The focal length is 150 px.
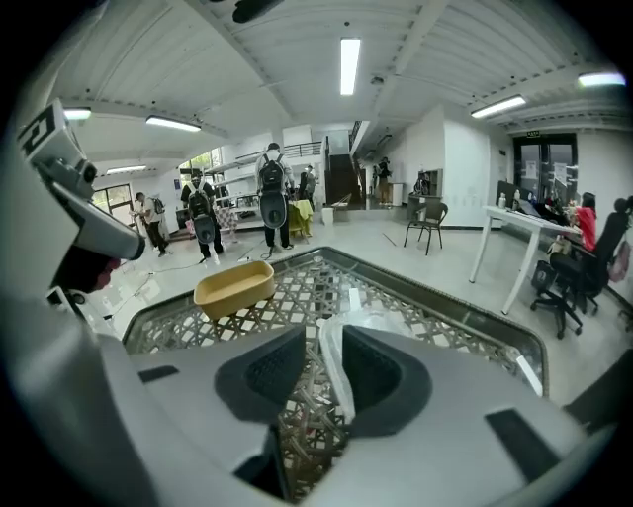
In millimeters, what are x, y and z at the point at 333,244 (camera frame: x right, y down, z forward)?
(205, -122, 2431)

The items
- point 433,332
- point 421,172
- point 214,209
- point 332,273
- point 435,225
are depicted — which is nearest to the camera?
point 433,332

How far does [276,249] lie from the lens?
7.800 feet

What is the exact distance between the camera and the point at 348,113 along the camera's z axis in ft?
9.350

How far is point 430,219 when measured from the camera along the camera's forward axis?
76.55 inches

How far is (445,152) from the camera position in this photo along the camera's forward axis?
220.5cm

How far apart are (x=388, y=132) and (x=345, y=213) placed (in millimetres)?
3326

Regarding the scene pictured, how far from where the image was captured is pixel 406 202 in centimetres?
418.3

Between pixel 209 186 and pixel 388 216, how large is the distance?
13.354 ft

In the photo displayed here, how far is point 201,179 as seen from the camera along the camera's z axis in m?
1.934

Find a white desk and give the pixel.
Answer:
(527, 220)

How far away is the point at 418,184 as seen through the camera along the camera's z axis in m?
3.000

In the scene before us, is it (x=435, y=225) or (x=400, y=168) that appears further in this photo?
(x=400, y=168)

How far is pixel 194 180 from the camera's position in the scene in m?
1.894

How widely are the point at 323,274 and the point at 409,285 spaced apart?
0.677 feet

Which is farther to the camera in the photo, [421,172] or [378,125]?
[378,125]

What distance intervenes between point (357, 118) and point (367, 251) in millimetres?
3448

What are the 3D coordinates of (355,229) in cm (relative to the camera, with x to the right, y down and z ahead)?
(73.9, -48.1, 316.2)
